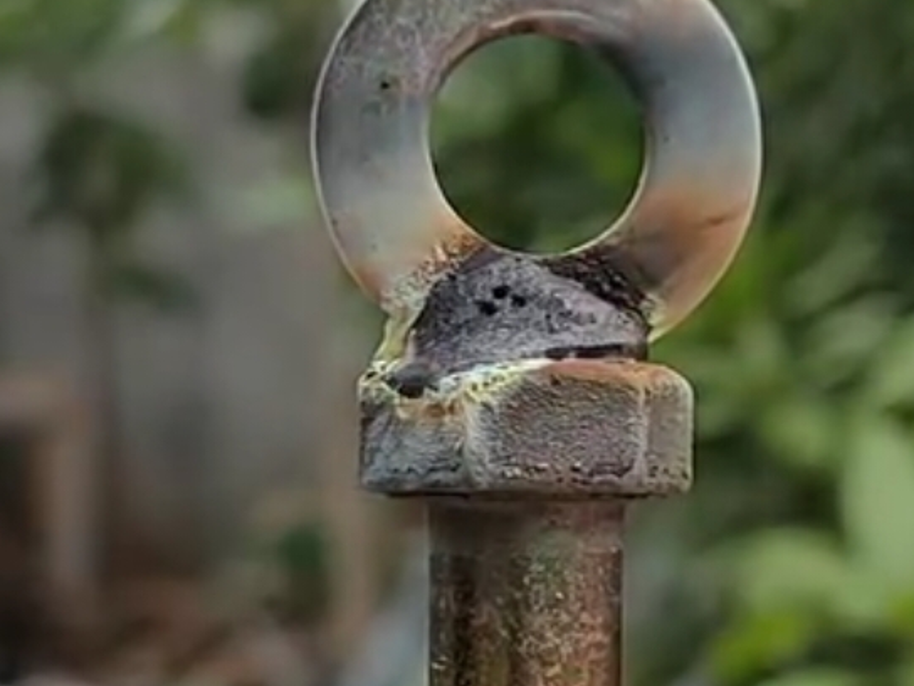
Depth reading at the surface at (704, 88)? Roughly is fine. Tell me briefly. The surface at (704, 88) sits 11 in from the camera.
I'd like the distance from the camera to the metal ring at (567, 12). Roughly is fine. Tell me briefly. Looking through the camera, the metal ring at (567, 12) is about 10 in away.
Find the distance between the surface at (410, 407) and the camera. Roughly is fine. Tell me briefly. The surface at (410, 407) sits 10 in from the camera.
